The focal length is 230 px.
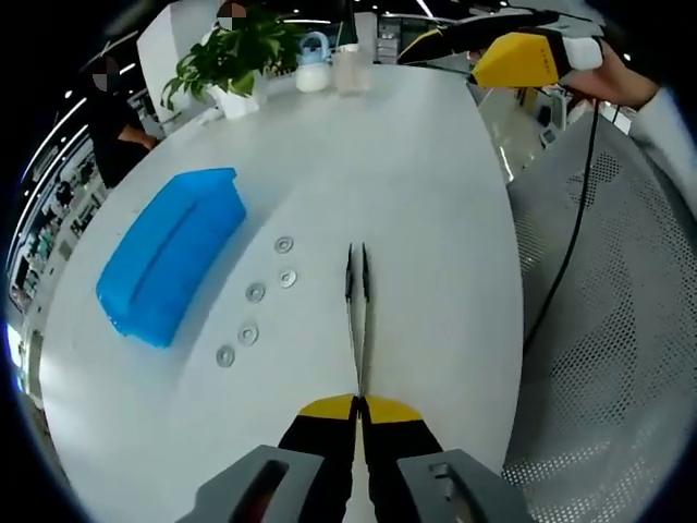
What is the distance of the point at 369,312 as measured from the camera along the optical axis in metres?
0.151

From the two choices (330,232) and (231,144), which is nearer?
(330,232)

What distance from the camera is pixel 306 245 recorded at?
182mm

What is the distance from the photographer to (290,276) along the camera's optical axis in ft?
0.551

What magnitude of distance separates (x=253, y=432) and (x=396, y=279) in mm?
145

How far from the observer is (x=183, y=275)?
0.147 metres

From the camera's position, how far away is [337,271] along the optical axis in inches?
6.60

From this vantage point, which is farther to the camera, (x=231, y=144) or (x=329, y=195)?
(x=231, y=144)

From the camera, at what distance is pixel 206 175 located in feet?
0.587

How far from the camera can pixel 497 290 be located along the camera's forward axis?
154 mm

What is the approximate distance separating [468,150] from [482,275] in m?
0.213

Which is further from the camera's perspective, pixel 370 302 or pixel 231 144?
pixel 231 144

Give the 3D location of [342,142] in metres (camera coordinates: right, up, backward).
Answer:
(-0.026, 0.193, -0.274)

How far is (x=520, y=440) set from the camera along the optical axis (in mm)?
100

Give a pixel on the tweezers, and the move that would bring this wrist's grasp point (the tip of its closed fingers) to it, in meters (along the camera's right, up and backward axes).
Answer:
(366, 286), offset (0.000, 0.056, -0.043)

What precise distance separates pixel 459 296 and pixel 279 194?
199 millimetres

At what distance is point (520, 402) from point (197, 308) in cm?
25.9

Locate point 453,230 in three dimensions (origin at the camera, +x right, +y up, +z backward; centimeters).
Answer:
(8.0, 4.5, -18.4)
